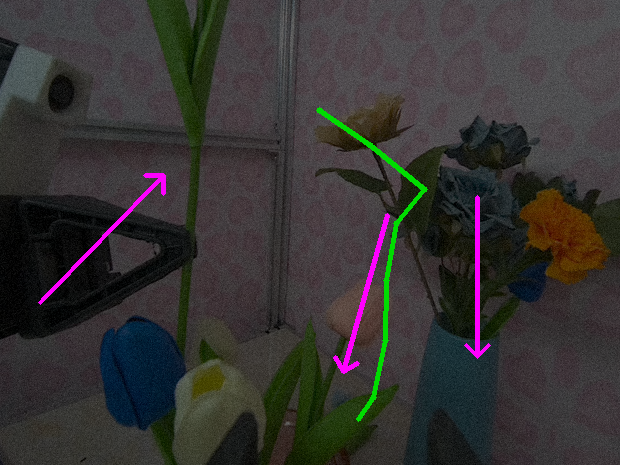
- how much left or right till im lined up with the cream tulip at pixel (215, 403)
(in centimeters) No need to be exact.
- 4 cm to the left
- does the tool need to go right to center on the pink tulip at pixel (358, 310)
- yep
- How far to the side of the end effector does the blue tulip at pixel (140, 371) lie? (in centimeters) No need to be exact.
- 8 cm to the left
